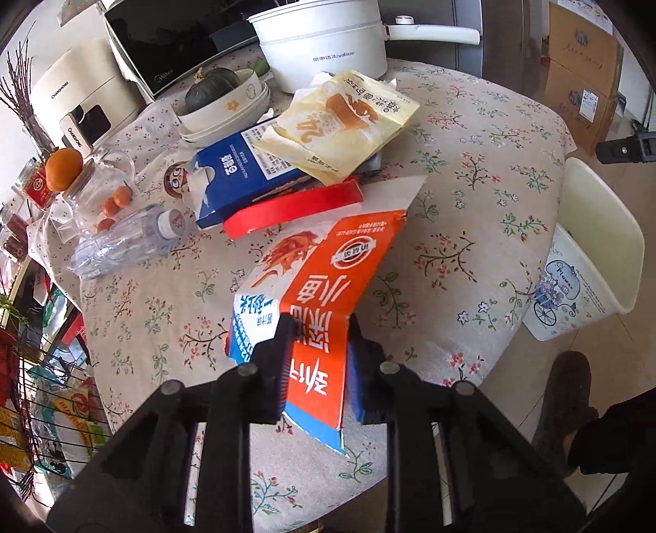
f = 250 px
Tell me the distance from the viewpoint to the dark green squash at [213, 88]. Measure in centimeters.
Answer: 29.9
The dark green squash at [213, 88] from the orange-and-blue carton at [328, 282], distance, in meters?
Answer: 0.362
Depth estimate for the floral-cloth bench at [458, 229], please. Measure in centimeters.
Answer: 18.9
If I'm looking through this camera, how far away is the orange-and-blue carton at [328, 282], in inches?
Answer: 5.0
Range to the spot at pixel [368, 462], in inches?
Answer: 4.8
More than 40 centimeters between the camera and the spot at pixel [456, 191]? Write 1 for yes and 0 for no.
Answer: 0
